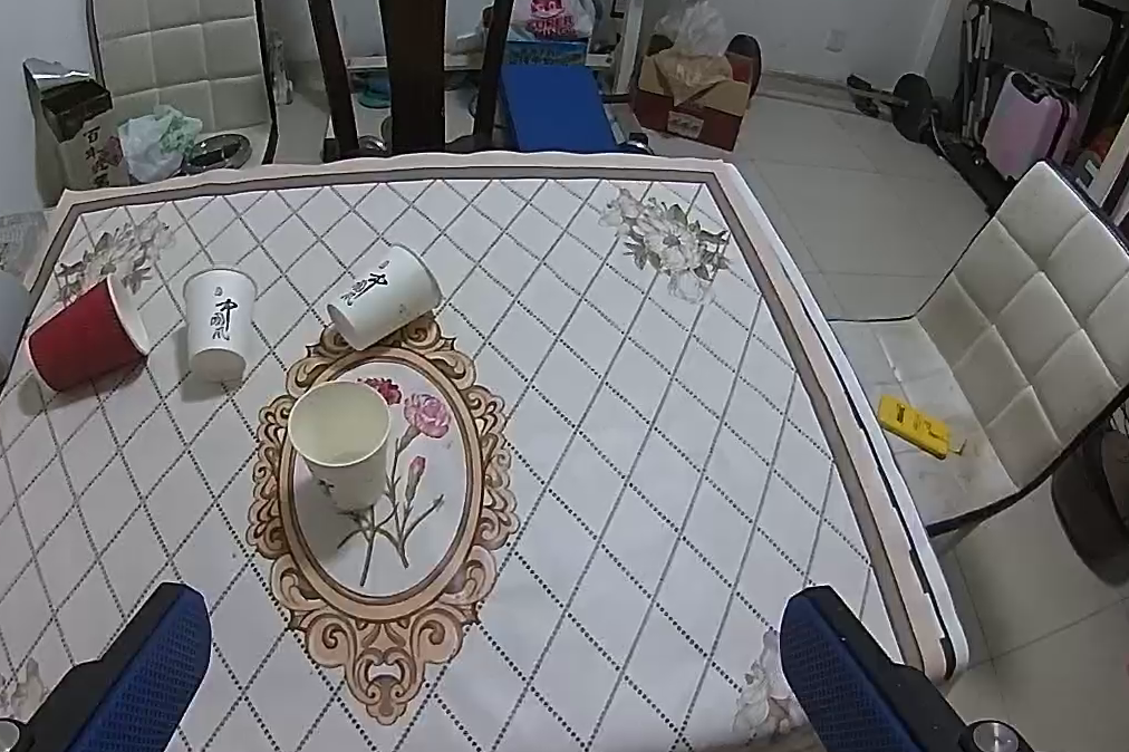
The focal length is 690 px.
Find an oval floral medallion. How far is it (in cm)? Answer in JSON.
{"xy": [384, 589], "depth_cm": 49.9}
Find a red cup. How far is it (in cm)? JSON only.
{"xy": [93, 337], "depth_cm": 56.2}
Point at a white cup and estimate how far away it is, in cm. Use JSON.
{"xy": [340, 427], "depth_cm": 48.7}
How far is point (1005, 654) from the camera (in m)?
1.13
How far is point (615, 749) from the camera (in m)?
0.43
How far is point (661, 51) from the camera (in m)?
2.15
